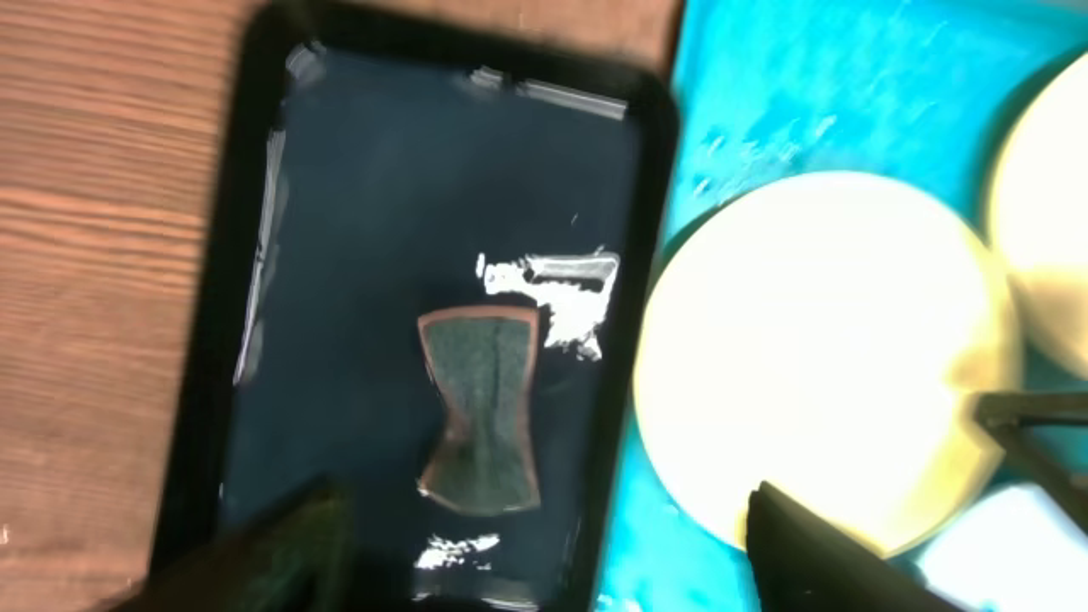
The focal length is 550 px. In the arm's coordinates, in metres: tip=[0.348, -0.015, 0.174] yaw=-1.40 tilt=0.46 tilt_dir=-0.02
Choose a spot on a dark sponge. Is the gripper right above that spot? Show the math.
Dark sponge: at (481, 408)
Where the gripper would land: (513, 377)
Error right in the picture ≈ -0.015 m
Error up in the picture ≈ -0.014 m
Picture right, in the arm's axes = (cos(yaw), sin(yaw)) = (cos(-1.40), sin(-1.40)) = (0.170, -0.985)
Picture up, in the arm's axes = (-sin(yaw), cos(yaw)) = (0.985, 0.170)
Move = error right × picture right + error up × picture up = -0.015 × (0.170, -0.985) + (-0.014) × (0.985, 0.170) = (-0.016, 0.012) m
New position = tip + move = (0.348, -0.015) + (-0.016, 0.012) = (0.332, -0.003) m
Length of the move = √((-0.016)² + 0.012²) = 0.02000 m
Lined up (within 0.02 m)? 0.02000 ≥ 0.02, so no
